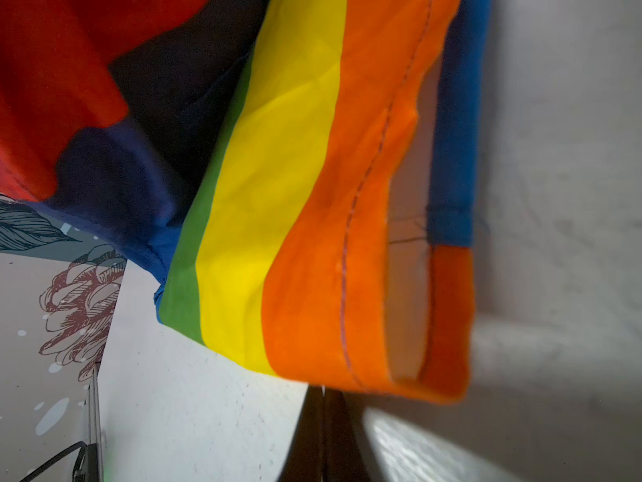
What's the camera depth reading for point (348, 445)? In metres, please.
Answer:
0.065 m
Compute the depth of point (249, 146) in camera coordinates. In metres, please.
Answer:
0.134 m
quick q: point (63, 430) under 0.44 m from the cam?
Answer:
no
Can you tell me which is farther away, point (613, 72) or point (19, 279)?
Answer:
point (19, 279)
In this image, is point (209, 360) over 0.4 m away from the camera?
Answer:
no
what is distance of point (219, 203) to the camera
In metres, please.
Answer:
0.142 m
If I drew a straight line from point (19, 279) to point (209, 360), how long would it be? In metres, please.
Answer:
0.552 m
Say how far point (348, 445) is from point (63, 430). In metres, please.
Answer:
0.784 m
